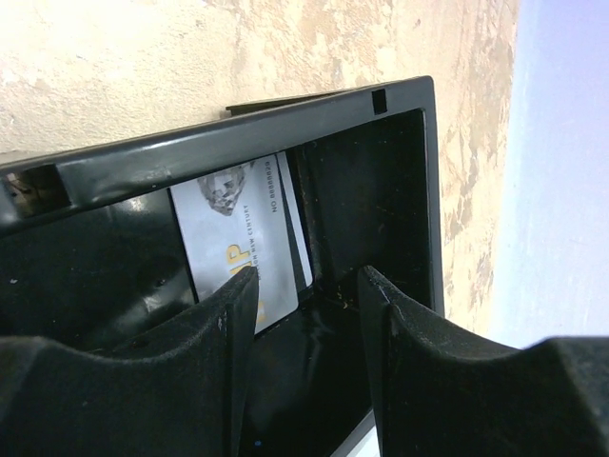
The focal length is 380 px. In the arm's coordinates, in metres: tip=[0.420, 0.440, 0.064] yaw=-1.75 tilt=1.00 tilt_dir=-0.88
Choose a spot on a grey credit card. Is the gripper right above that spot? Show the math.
Grey credit card: pixel (237, 242)
Where the gripper would land: (247, 255)
Offset right in the image ≈ -0.005 m
Offset up in the image ≈ 0.007 m
Image right, in the arm's axes = (cos(yaw), sin(yaw)) = (cos(-1.75), sin(-1.75)) = (-0.178, -0.984)
Image up, in the arm's axes = (-sin(yaw), cos(yaw)) = (0.984, -0.178)
Move = offset right × image right + offset up × image up = -0.005 × (-0.178, -0.984) + 0.007 × (0.984, -0.178) = (0.008, 0.004) m
New position = tip + move = (0.420, 0.440) + (0.008, 0.004) = (0.428, 0.444) m
Distance to move = √(0.008² + 0.004²) = 0.009 m
Lined up (within 0.02 m)? 0.009 < 0.02, so yes
